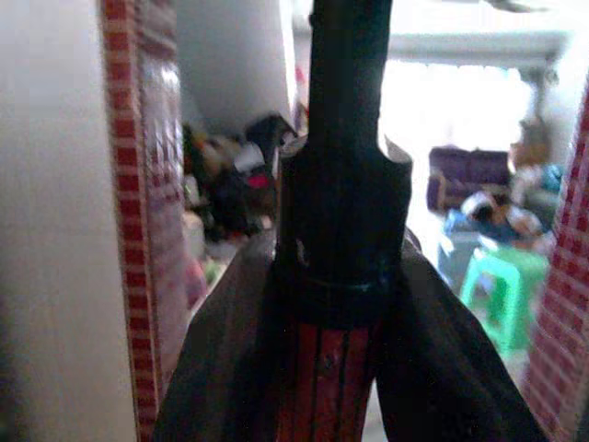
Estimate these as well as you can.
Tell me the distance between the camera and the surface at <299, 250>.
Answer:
~6 cm
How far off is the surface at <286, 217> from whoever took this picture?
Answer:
~6 cm
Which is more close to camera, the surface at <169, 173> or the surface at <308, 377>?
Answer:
The surface at <308, 377>
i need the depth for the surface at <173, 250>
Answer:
~85 cm
